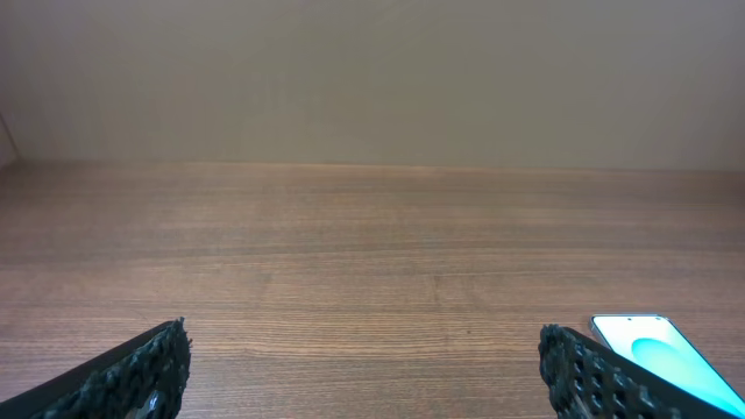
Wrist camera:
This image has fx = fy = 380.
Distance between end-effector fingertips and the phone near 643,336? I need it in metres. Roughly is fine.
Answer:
0.33 metres
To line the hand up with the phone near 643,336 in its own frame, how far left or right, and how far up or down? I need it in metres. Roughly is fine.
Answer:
0.23 metres to the right / 0.16 metres down
